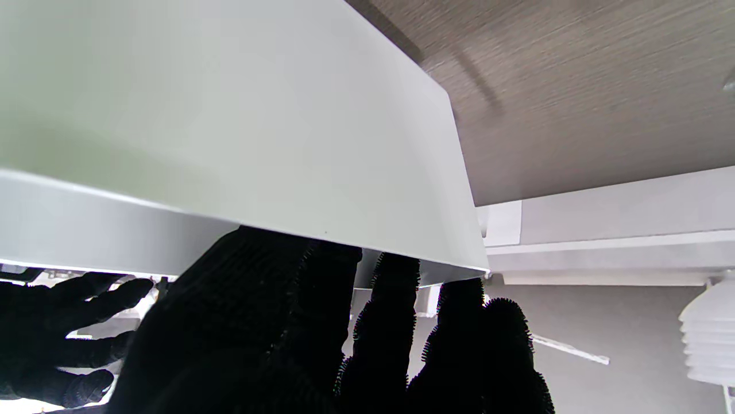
What's the distance from my viewpoint to pixel (530, 230) (m)? A rough figure will do. Maybe 0.36 meters.
Now find how far pixel (509, 123) is from pixel (521, 227). In m, please. A rough figure will do. I'd say 0.18 meters.
Measure how much further back pixel (533, 325) is relative to pixel (702, 360). In m, please. A rough figure will do. Close to 0.09 meters.
Is it pixel (509, 123) or pixel (573, 209) that's closer to the camera? Pixel (509, 123), I think.
What's the camera depth reading for pixel (521, 227) (m)? A rough figure will do. I'd estimate 0.37 meters.
So how far is pixel (533, 325) from pixel (569, 101) (m)? A rough figure will do. Close to 0.22 meters.
Estimate the camera's range to pixel (569, 101). In m, please. A rough figure will do. Depth: 0.20 meters.
